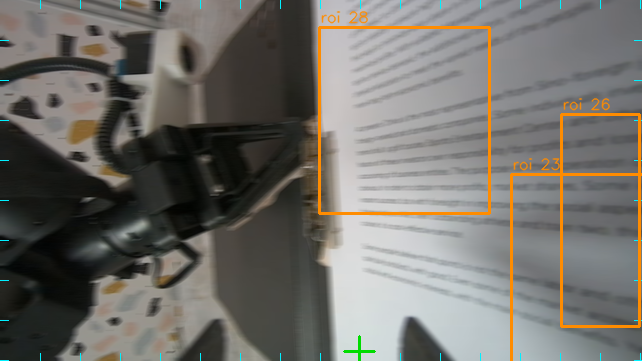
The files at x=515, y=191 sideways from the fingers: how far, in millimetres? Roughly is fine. right by 76 millimetres
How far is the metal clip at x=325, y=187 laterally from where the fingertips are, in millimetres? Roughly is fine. right by 10 millimetres
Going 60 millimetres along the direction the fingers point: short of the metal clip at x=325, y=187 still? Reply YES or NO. YES
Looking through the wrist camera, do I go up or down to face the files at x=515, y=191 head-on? up
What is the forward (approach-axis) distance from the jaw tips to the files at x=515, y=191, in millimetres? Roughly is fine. 24 millimetres
